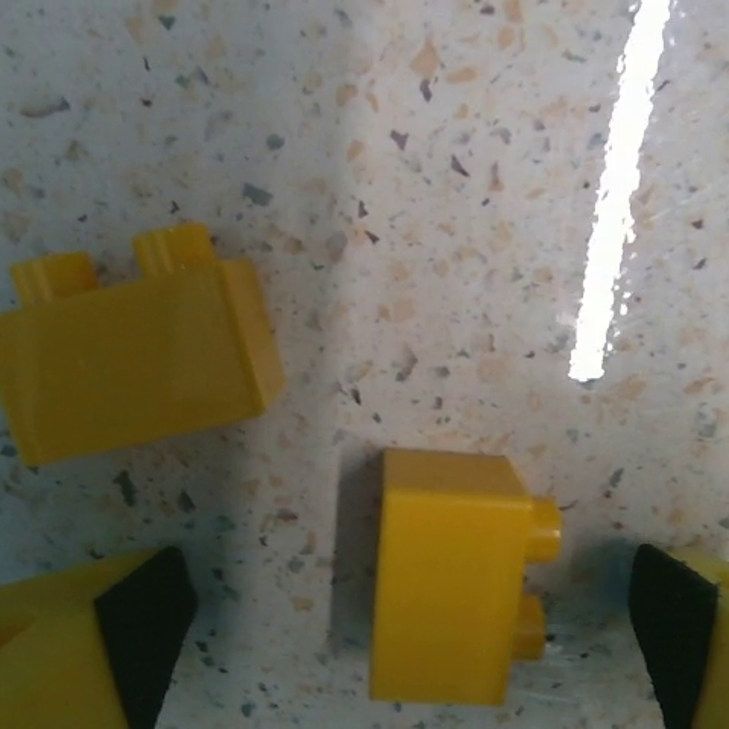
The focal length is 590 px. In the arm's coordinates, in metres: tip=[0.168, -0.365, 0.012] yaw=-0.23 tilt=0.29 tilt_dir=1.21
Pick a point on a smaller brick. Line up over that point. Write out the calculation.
Smaller brick: pixel (447, 596)
Going straight down, the gripper lands at: (408, 580)
Error right in the picture ≈ 0.004 m
Error up in the picture ≈ 0.007 m (measured parallel to the ground, though from here the point appears below the landing spot)
Picture right, in the arm's axes = (cos(yaw), sin(yaw)) = (cos(-0.23), sin(-0.23)) = (0.974, -0.228)
Picture up, in the arm's axes = (-sin(yaw), cos(yaw)) = (0.228, 0.974)
Move = error right × picture right + error up × picture up = 0.004 × (0.974, -0.228) + 0.007 × (0.228, 0.974) = (0.005, 0.006) m
Goal = tip + move = (0.168, -0.365) + (0.005, 0.006) = (0.173, -0.359) m
Length of the move = √(0.005² + 0.006²) = 0.008 m
Lined up to begin with (within 0.02 m)? 0.008 < 0.02, so yes
